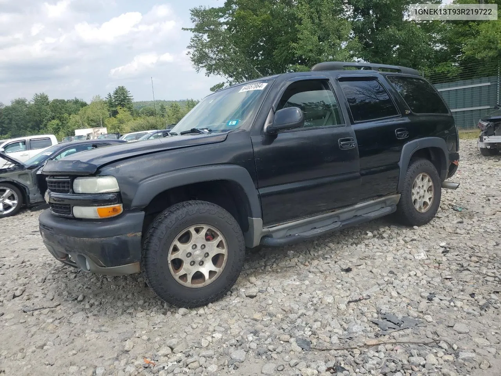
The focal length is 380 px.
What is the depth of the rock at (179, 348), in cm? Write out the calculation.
Endpoints: (173, 352), (186, 344)
Physical span ≈ 10.3 cm
Span in the image = √((186 - 173)² + (352 - 344)²) = 15 px
Depth = focal length · physical span / span in the image = 380 · 10.3 / 15 = 260.9 cm
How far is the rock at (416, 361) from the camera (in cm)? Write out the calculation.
Endpoints: (408, 360), (425, 360)
Physical span ≈ 10.3 cm
Span in the image = 425 - 408 = 17 px
Depth = focal length · physical span / span in the image = 380 · 10.3 / 17 = 230.2 cm
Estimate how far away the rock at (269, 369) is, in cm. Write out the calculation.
Endpoints: (261, 369), (276, 369)
Physical span ≈ 8.9 cm
Span in the image = 276 - 261 = 15 px
Depth = focal length · physical span / span in the image = 380 · 8.9 / 15 = 225.5 cm
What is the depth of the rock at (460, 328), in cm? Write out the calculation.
Endpoints: (452, 328), (469, 328)
Physical span ≈ 11.0 cm
Span in the image = 469 - 452 = 17 px
Depth = focal length · physical span / span in the image = 380 · 11.0 / 17 = 245.9 cm
